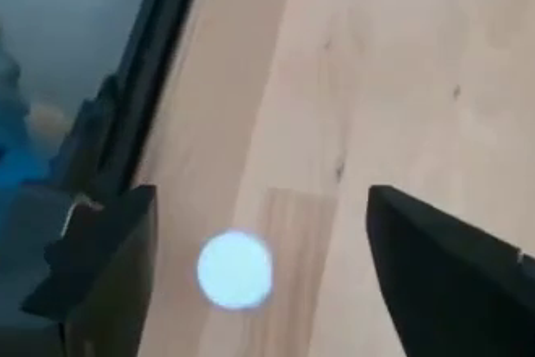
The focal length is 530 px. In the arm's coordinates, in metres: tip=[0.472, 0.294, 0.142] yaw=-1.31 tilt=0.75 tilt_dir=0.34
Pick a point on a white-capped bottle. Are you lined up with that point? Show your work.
White-capped bottle: at (234, 270)
Going straight down, the gripper lands at: (270, 258)
Gap right in the image ≈ -0.013 m
Gap up in the image ≈ -0.004 m
Image right, in the arm's axes = (cos(yaw), sin(yaw)) = (cos(-1.31), sin(-1.31)) = (0.258, -0.966)
Image up, in the arm's axes = (-sin(yaw), cos(yaw)) = (0.966, 0.258)
Move = gap right × image right + gap up × image up = -0.013 × (0.258, -0.966) + (-0.004) × (0.966, 0.258) = (-0.007, 0.012) m
Goal = tip + move = (0.472, 0.294) + (-0.007, 0.012) = (0.465, 0.306) m
Distance to move = √((-0.007)² + 0.012²) = 0.014 m
Lined up (within 0.02 m)? 0.014 < 0.02, so yes
